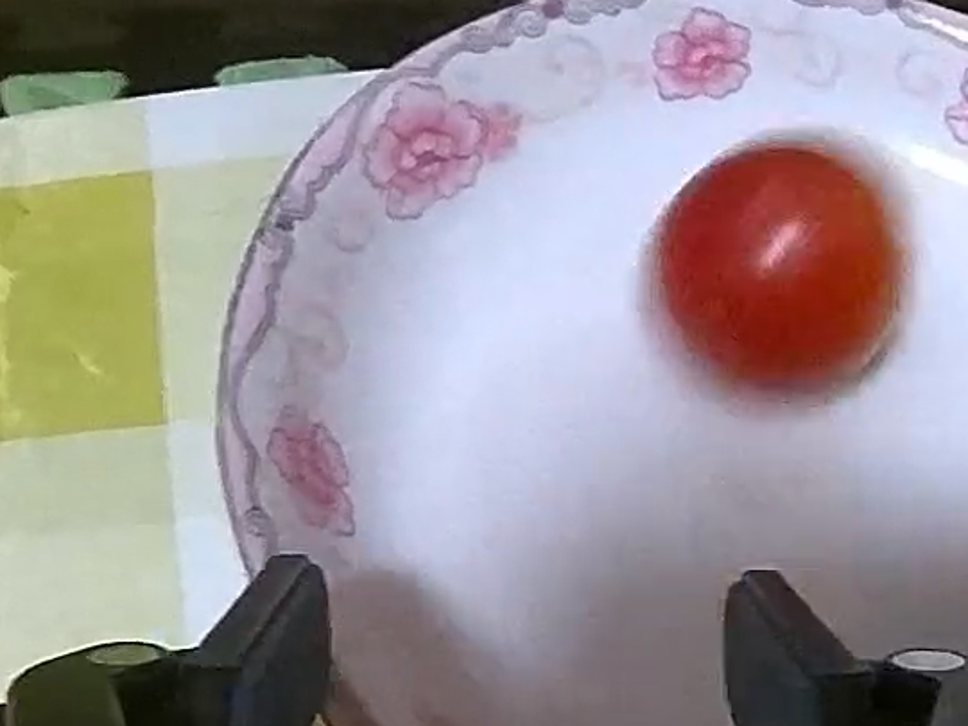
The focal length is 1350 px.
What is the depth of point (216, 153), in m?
0.262
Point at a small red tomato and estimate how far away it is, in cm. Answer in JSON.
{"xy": [775, 275], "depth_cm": 22.1}
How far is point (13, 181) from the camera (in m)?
0.254
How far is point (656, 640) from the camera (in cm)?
20.5
